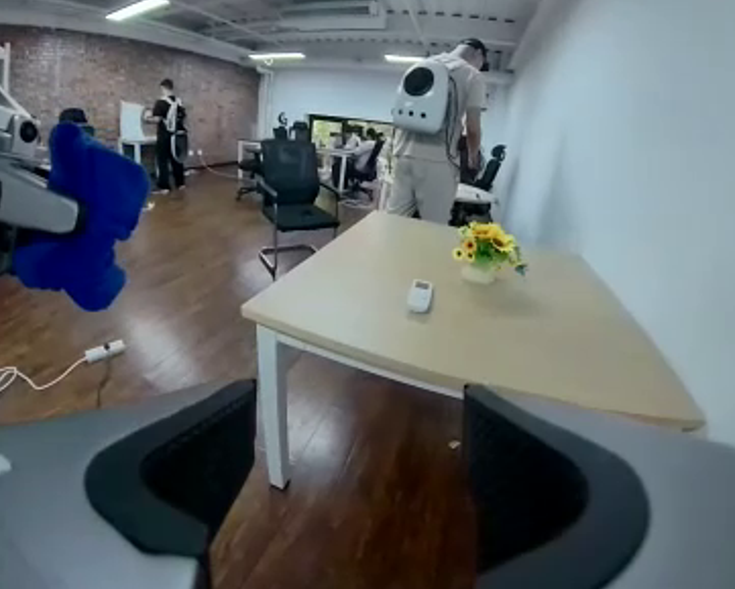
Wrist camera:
How much larger is the depth of pixel [192, 188] than that of pixel [180, 225]? A rough figure will do. Use a full sentence.
From the camera, pixel [192, 188] is more distant than pixel [180, 225] by 1.2 metres.

Which of these is closer to the viewer: pixel [167, 102] or the white remote control at [418, 298]? Use a full sentence.
Checking pixel [167, 102] against the white remote control at [418, 298], the one with less depth is the white remote control at [418, 298].

Work out how far pixel [180, 11] is from the camera's viewpoint. A rough figure will do. Use a full sentence.
The photo places pixel [180, 11] at a depth of 2.5 metres.

Let me know the depth of pixel [172, 369]. A rough figure will do. Use a full sentence.
The scene depth at pixel [172, 369] is 1.3 metres.

Pixel [542, 11] — depth? A rough figure will do. Use a full sentence.
Pixel [542, 11] is at a depth of 1.8 metres.

please estimate depth for pixel [143, 251]
A rough figure will do. Use a full sentence.
Pixel [143, 251] lies at roughly 2.1 metres from the camera.

Please give distance of the white remote control at [418, 298] from pixel [172, 369]. A rough figure will do. Use a full sentence.
The Euclidean distance from the white remote control at [418, 298] to pixel [172, 369] measures 1.2 metres.

